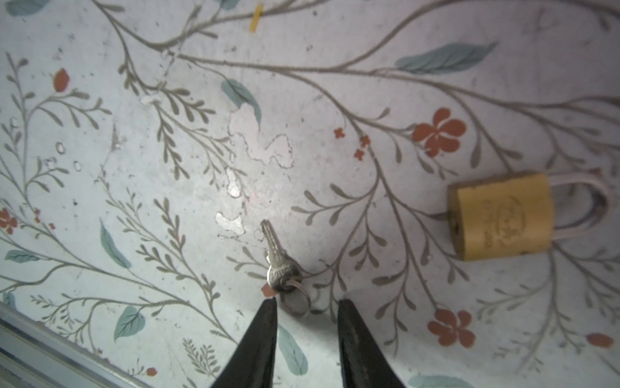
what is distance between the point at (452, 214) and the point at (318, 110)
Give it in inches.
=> approx 2.3 in
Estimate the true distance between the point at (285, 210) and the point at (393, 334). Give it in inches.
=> Around 2.7 in.
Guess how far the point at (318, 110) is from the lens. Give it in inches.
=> The point at (318, 110) sits about 3.2 in away.
